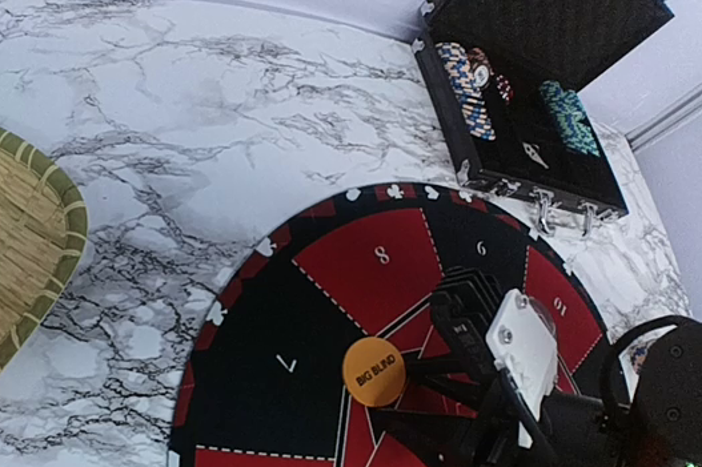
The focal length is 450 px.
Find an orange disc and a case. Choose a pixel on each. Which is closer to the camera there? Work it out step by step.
Orange disc: at (373, 365), depth ≈ 30.5 cm
Case: at (545, 27), depth ≈ 42.3 cm
Comparison: 30.5 < 42.3
Answer: orange disc
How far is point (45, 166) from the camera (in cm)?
23.6
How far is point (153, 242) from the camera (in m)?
0.281
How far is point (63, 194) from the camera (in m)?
0.237
